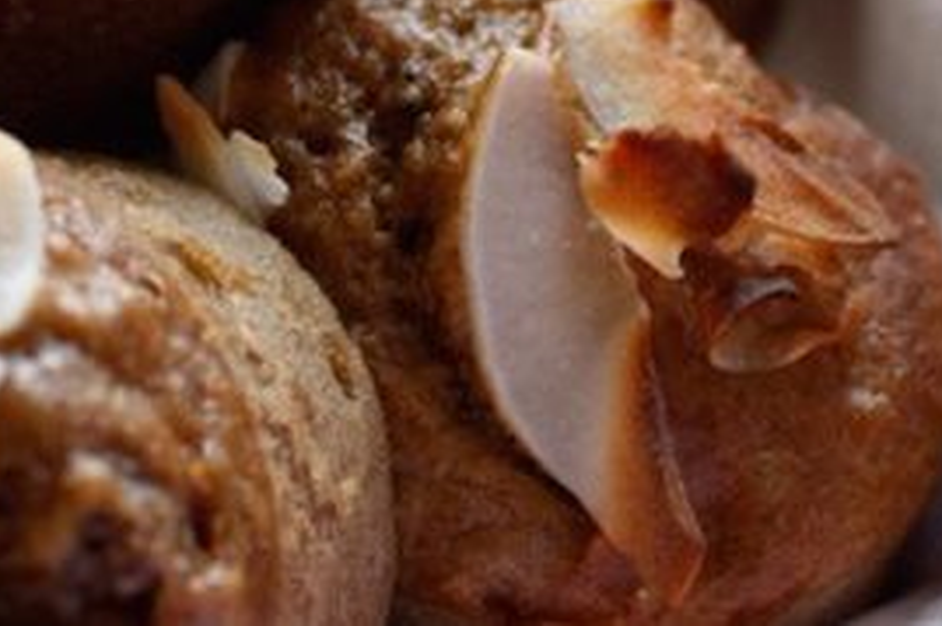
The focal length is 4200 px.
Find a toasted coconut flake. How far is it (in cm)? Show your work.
Location: (569, 330)
Edge pixels: (492, 78), (667, 603)
Apparent size = sqrt((667 - 492)^2 + (603 - 78)^2) = 553 px
True size ≈ 4.2 cm
Depth = focal length * true size / apparent size = 4200 * 4.2 / 553 = 31.9 cm
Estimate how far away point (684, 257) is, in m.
0.324
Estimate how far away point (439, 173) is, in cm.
32.5
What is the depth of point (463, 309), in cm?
32.0
